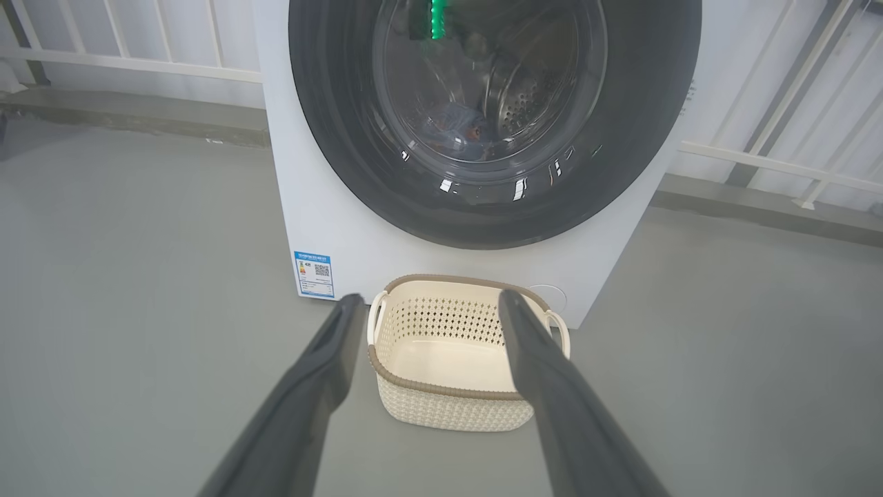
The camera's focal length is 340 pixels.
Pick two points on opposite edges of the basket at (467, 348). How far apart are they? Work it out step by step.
Real span ≈ 23.9 cm
Opposite edges: (458, 431), (475, 278)
Apparent span = √((475 − 458)² + (431 − 278)²) = 154 px
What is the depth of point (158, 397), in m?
0.486
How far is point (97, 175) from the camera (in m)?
0.997
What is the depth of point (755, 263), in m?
1.052
